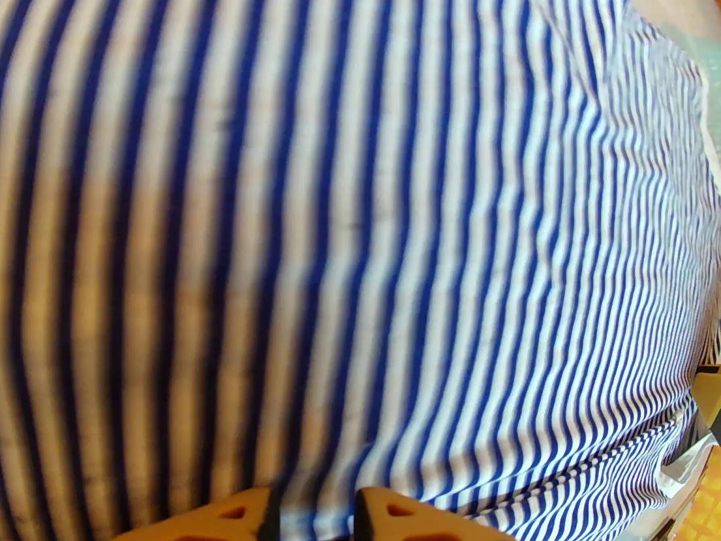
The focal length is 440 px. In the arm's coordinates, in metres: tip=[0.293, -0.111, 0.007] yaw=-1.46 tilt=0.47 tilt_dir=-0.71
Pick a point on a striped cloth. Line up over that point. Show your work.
Striped cloth: at (322, 214)
Where the gripper would land: (280, 478)
Error right in the picture ≈ 0.010 m
Error up in the picture ≈ 0.058 m
Picture right, in the arm's axes = (cos(yaw), sin(yaw)) = (cos(-1.46), sin(-1.46)) = (0.111, -0.994)
Picture up, in the arm's axes = (-sin(yaw), cos(yaw)) = (0.994, 0.111)
Move = error right × picture right + error up × picture up = 0.010 × (0.111, -0.994) + 0.058 × (0.994, 0.111) = (0.059, -0.004) m
Goal = tip + move = (0.293, -0.111) + (0.059, -0.004) = (0.352, -0.115) m
Distance to move = √(0.059² + (-0.004)²) = 0.059 m
Lined up before moving (within 0.02 m)? 0.059 ≥ 0.02, so no
